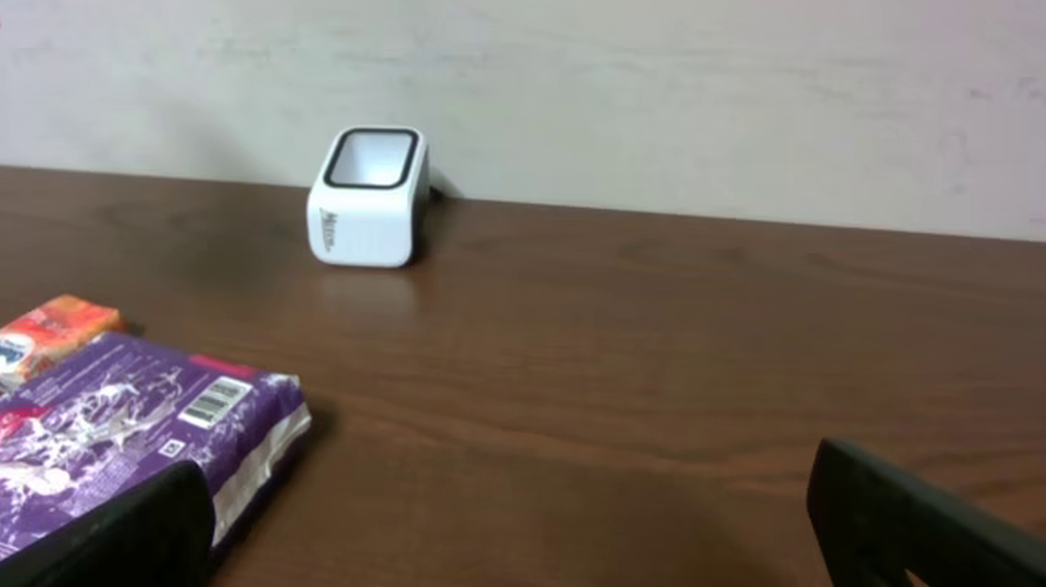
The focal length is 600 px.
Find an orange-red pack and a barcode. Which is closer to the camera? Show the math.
Orange-red pack: pixel (50, 332), depth ≈ 37.2 cm
Barcode: pixel (230, 389), depth ≈ 28.1 cm
Comparison: 28.1 < 37.2
Closer: barcode
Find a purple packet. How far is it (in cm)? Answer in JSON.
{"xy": [140, 408], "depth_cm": 26.5}
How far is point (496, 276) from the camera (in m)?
0.49
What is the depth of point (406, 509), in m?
0.29
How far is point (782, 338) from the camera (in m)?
0.41
